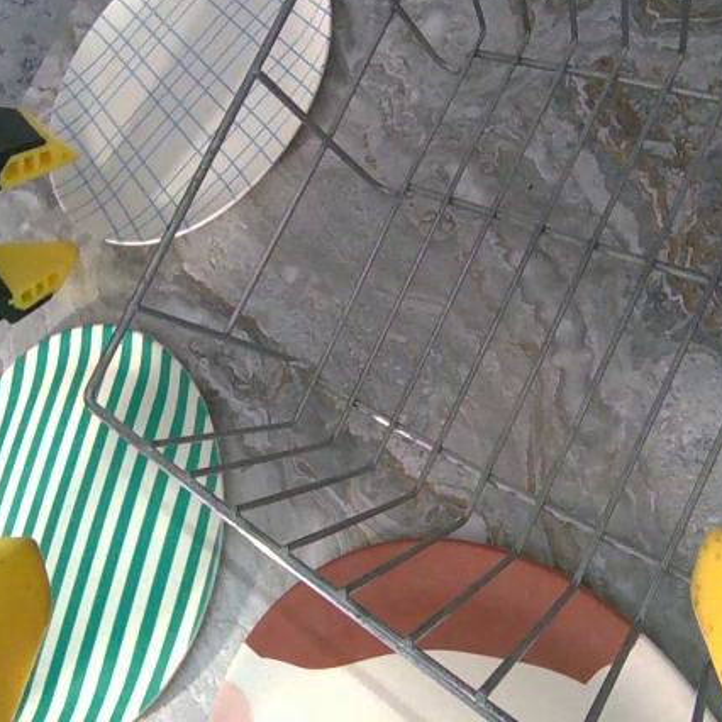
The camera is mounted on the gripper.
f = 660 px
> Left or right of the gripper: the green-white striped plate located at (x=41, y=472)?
In the photo, the green-white striped plate located at (x=41, y=472) is found to the left of the gripper.
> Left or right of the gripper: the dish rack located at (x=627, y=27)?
In the photo, the dish rack located at (x=627, y=27) is found to the right of the gripper.
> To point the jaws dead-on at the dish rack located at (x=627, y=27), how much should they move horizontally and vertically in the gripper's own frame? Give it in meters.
The alignment correction needed for the dish rack located at (x=627, y=27) in the tool frame is 0.13 m to the right and 0.06 m up.
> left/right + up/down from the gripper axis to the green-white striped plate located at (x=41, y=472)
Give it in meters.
Aligning the claw with the green-white striped plate located at (x=41, y=472) in the gripper's frame takes 0.21 m to the left and 0.21 m down.
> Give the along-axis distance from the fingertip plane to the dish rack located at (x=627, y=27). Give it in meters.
Projected onto the approach axis, the distance from the fingertips to the dish rack located at (x=627, y=27) comes to 0.28 m.
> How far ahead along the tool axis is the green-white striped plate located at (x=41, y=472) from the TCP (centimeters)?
Counting only the direction the gripper points, the green-white striped plate located at (x=41, y=472) is ahead of the jaw tips by 28 cm.
